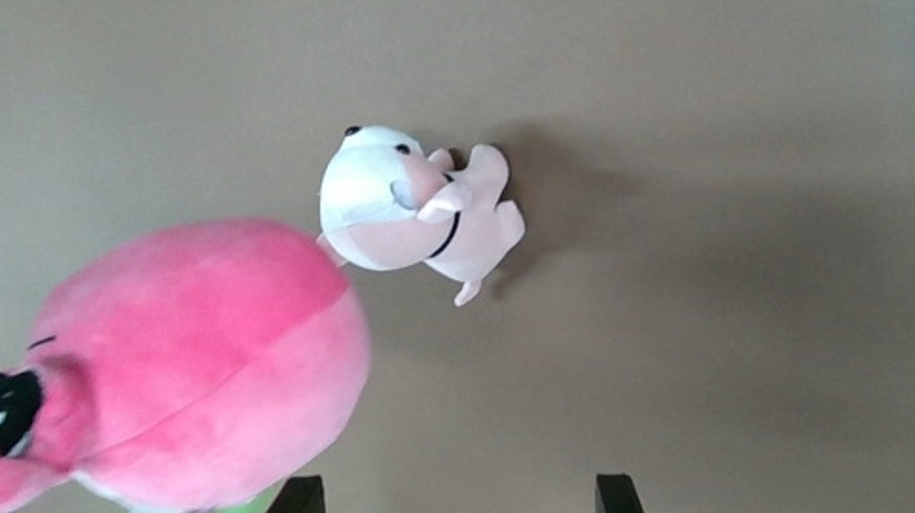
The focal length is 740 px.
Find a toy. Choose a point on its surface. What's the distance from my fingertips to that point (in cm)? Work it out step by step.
Where the fingertips would meet: pixel (458, 506), depth ≈ 16.4 cm
Toy: pixel (201, 351), depth ≈ 36.2 cm
Forward = object depth - fingertip depth = 36.2 - 16.4 = 19.8 cm
Right of the fingertips ≈ -14.0 cm
Down from the fingertips ≈ -0.5 cm
Distance = √(forward² + right² + down²) = √(19.8² + (-14.0)² + (-0.5)²) = 24.3 cm
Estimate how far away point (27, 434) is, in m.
0.326
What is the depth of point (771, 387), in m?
0.591
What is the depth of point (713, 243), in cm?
58.5
